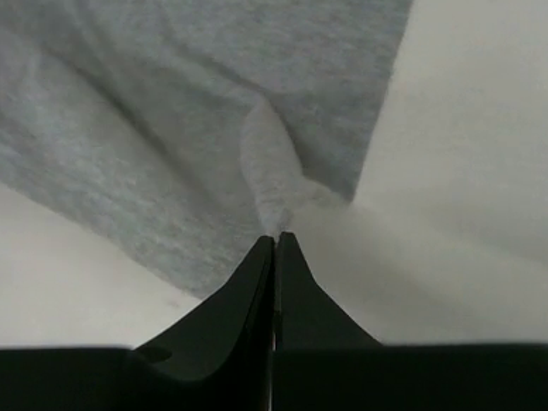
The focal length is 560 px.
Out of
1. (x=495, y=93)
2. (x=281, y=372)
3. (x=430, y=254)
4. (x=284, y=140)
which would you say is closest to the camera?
(x=281, y=372)

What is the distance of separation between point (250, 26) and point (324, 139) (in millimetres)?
68

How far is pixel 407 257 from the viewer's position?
236mm

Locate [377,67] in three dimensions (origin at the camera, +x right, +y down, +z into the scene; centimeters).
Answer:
(4.4, -5.9, 23.2)

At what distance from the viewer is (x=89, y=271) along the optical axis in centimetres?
34.6

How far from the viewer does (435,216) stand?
227 mm

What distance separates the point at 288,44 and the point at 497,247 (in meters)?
0.128

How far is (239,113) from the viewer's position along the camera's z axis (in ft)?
0.890

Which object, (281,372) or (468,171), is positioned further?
(468,171)

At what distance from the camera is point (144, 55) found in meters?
0.305

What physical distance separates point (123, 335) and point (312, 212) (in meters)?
0.150

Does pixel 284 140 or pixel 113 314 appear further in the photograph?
pixel 113 314

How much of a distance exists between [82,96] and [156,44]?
0.061m

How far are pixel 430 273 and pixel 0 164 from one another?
290mm

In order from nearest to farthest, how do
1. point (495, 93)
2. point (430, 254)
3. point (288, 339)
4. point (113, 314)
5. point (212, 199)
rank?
1. point (288, 339)
2. point (495, 93)
3. point (430, 254)
4. point (212, 199)
5. point (113, 314)

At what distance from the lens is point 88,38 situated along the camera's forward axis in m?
0.329

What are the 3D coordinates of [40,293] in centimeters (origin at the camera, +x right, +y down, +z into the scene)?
(-15.5, 5.8, 37.8)

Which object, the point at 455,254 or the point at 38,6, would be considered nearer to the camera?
the point at 455,254

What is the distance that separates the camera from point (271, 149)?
10.11 inches

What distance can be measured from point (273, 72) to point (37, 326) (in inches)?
9.72

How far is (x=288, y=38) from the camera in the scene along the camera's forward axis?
0.254m

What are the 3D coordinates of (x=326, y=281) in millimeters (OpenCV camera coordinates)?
(25, 35, 260)

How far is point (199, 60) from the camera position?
0.284 m
